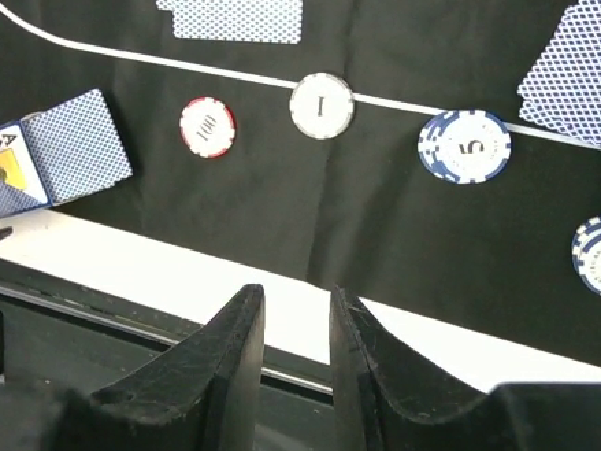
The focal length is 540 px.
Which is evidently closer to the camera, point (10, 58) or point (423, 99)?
point (423, 99)

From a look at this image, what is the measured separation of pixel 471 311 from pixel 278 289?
5.20 inches

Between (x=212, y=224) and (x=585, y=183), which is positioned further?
(x=212, y=224)

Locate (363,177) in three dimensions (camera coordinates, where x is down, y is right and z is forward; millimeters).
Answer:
(-30, 40, 341)

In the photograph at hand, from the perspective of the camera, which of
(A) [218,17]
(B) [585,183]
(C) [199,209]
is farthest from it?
(C) [199,209]

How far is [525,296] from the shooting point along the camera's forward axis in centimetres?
33.1

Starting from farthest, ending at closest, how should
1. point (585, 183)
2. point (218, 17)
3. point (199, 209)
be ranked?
point (199, 209)
point (218, 17)
point (585, 183)

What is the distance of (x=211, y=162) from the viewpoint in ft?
1.221

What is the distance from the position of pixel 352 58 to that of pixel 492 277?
0.159 metres

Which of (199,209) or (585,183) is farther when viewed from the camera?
(199,209)

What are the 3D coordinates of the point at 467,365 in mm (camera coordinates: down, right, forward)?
(93, 111, 356)

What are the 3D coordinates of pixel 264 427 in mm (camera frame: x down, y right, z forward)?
(159, -28, 424)

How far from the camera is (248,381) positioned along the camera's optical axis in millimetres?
115

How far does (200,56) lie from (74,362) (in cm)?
28.9

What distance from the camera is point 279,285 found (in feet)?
1.257

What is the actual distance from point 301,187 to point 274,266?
62 mm

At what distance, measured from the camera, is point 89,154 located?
0.384m

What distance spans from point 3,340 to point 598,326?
0.483m

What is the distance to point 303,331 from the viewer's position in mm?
388

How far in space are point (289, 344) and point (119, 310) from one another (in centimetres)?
14.8

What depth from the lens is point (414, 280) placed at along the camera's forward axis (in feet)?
1.149

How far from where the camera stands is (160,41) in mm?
358

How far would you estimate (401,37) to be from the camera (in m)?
0.311
